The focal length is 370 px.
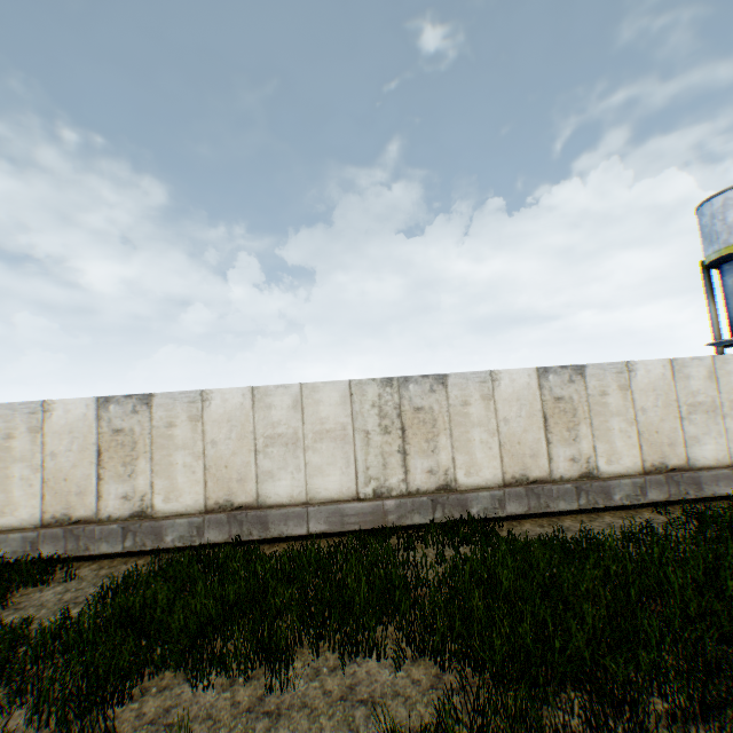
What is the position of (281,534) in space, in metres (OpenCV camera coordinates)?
(-2.04, 4.00, 8.74)

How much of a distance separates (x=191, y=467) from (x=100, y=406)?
2.68 meters

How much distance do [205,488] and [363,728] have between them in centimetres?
650

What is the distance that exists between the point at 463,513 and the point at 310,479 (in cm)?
384

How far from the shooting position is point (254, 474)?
8.89 m

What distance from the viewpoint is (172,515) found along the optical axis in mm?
8680

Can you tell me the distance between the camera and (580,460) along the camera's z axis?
30.8 feet

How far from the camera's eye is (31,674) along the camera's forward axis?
4.73 meters

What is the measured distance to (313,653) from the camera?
457 centimetres

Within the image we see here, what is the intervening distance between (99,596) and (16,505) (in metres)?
4.22

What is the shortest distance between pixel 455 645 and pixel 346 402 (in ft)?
18.6

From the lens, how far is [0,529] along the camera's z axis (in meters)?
8.44

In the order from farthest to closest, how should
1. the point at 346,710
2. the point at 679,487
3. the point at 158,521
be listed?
the point at 679,487
the point at 158,521
the point at 346,710

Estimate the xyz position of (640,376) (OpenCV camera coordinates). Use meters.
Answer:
(7.27, 0.26, 9.72)

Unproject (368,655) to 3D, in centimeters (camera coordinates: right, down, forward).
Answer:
(2, 361, 457)

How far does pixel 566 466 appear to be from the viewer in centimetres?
934

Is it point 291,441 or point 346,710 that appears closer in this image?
point 346,710

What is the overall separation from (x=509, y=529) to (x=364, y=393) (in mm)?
4430

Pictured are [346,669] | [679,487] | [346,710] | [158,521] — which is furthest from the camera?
[679,487]

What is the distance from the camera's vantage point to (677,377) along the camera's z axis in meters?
9.77

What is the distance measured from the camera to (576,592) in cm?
550

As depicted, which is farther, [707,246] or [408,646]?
[707,246]

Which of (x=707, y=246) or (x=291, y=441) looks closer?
(x=291, y=441)
